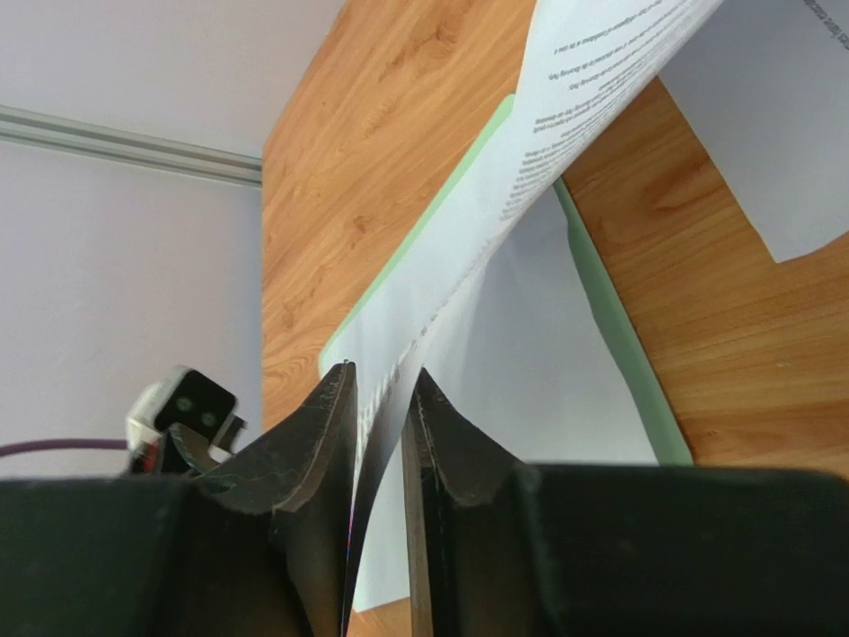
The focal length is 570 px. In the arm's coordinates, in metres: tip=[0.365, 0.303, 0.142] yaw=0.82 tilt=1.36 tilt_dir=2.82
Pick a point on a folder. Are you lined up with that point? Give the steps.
Folder: at (623, 349)
Going straight down, the gripper lands at: (694, 396)
Gap right in the picture: about -0.029 m
Gap up in the picture: about 0.022 m
Picture right, in the arm's axes = (cos(yaw), sin(yaw)) = (cos(0.82), sin(0.82)) = (0.682, 0.731)
Picture up, in the arm's axes = (-sin(yaw), cos(yaw)) = (-0.731, 0.682)
Move = gap right * picture right + gap up * picture up = -0.029 * (0.682, 0.731) + 0.022 * (-0.731, 0.682) = (-0.036, -0.006) m
Target = tip + move = (0.365, 0.303) + (-0.036, -0.006) = (0.329, 0.297) m
Length of the move = sqrt((-0.036)^2 + (-0.006)^2) = 0.036 m
Lined up (within 0.02 m)? 0.036 >= 0.02, so no
